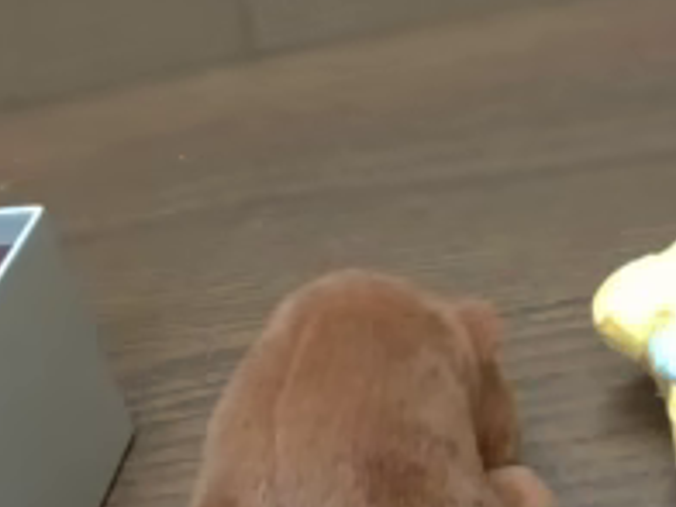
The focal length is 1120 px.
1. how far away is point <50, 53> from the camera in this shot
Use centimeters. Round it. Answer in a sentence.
The photo places point <50, 53> at a depth of 64 cm.
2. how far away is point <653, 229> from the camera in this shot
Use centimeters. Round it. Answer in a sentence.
The photo places point <653, 229> at a depth of 42 cm.
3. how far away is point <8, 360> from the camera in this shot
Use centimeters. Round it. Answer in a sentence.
The photo places point <8, 360> at a depth of 30 cm.
